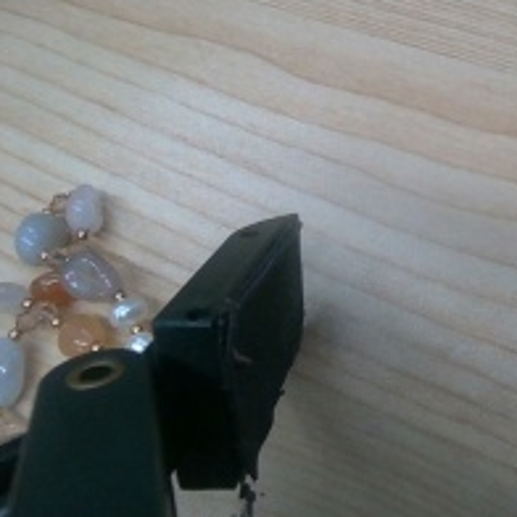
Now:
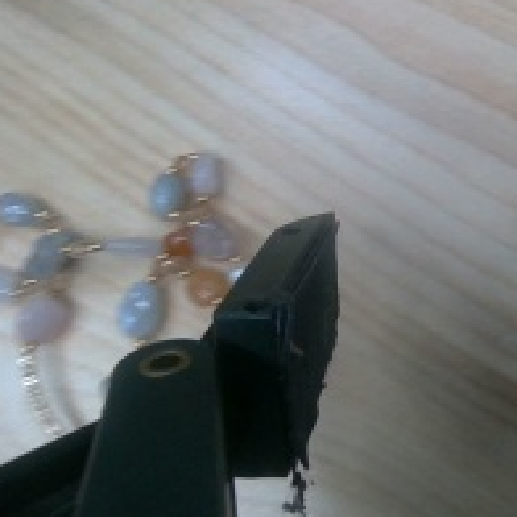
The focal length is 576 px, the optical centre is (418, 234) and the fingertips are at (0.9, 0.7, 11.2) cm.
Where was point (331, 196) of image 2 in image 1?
[235, 218]
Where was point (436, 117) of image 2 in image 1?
[349, 125]
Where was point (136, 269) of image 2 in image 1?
out of view
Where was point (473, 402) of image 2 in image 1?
[424, 431]
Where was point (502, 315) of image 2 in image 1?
[448, 322]
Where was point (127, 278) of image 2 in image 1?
out of view
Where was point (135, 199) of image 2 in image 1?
[4, 250]
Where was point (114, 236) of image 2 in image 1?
out of view
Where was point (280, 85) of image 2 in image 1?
[177, 115]
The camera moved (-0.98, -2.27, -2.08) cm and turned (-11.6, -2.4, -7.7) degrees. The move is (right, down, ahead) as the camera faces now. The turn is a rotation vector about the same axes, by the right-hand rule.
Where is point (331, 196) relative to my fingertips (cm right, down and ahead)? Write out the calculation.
Same point in image 1: (235, 218)
Lens distortion: small
With the camera's turn undone = (235, 218) rotated by (11.6, 2.4, 7.7) degrees = (268, 77)
Parallax in y = 77 - 196 = -119 px
Pixels from centre = 77 - 234 = -157 px
Depth = (focal length * move down - pixels from centre * move ahead) / parallax = (576 * (-2.27) - (-157) * (-2.08)) / (-119) = (-1307.52 - 326.56) / (-119) = -1634.08 / (-119) = 13.7 cm
Right of the camera = (x - centre x) * depth / focal length = (331 - 418) * 13.7 / 576 = -2.1 cm
Down from the camera = (y - centre y) * depth / focal length = (196 - 234) * 13.7 / 576 = -0.9 cm
Offset = (right, down, depth) - fingertips = (-2.1, -0.9, 13.7) - (0.9, 0.7, 11.2) = (-3.0, -1.6, 2.5) cm
Between the fingers? no
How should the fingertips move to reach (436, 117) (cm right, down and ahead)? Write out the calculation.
Same point in image 1: (349, 125)
Lens distortion: small
With the camera's turn undone = (349, 125) rotated by (11.6, 2.4, 7.7) degrees = (394, -9)
Parallax in y = -9 - 117 = -126 px
Pixels from centre = -9 - 234 = -243 px
Depth = (focal length * move down - pixels from centre * move ahead) / parallax = (576 * (-2.27) - (-243) * (-2.08)) / (-126) = (-1307.52 - 505.44) / (-126) = -1812.96 / (-126) = 14.4 cm
Right of the camera = (x - centre x) * depth / focal length = (436 - 418) * 14.4 / 576 = 0.4 cm
Down from the camera = (y - centre y) * depth / focal length = (117 - 234) * 14.4 / 576 = -2.9 cm
Offset = (right, down, depth) - fingertips = (0.4, -2.9, 14.4) - (0.9, 0.7, 11.2) = (-0.5, -3.6, 3.2) cm
Between the fingers? no
